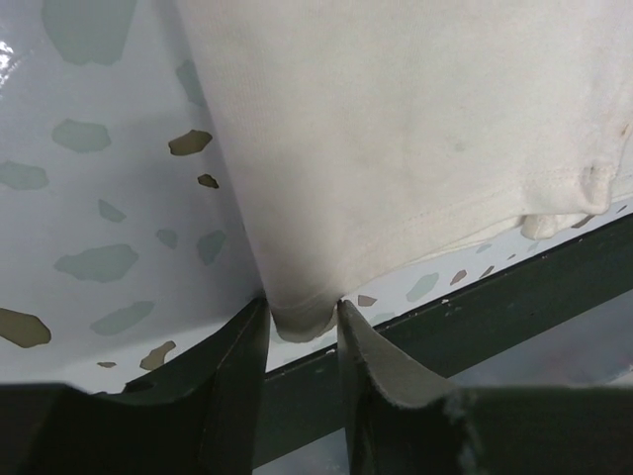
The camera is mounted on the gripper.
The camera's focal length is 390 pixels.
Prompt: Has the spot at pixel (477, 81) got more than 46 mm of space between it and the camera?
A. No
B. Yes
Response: B

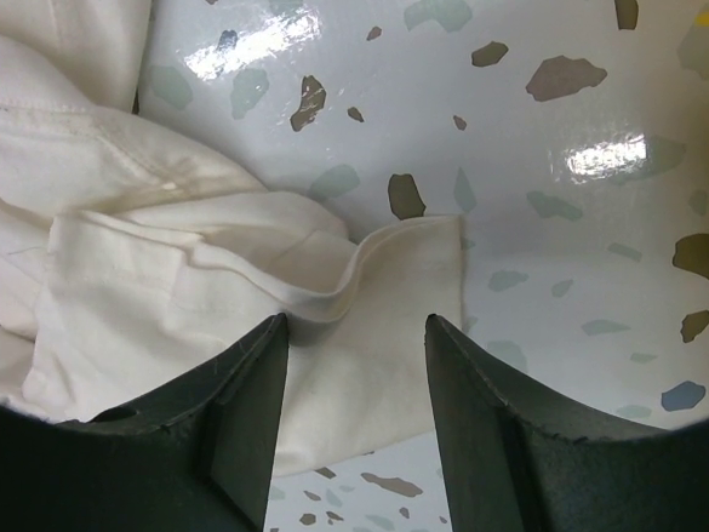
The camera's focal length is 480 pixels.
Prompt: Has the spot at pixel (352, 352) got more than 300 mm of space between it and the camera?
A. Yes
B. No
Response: B

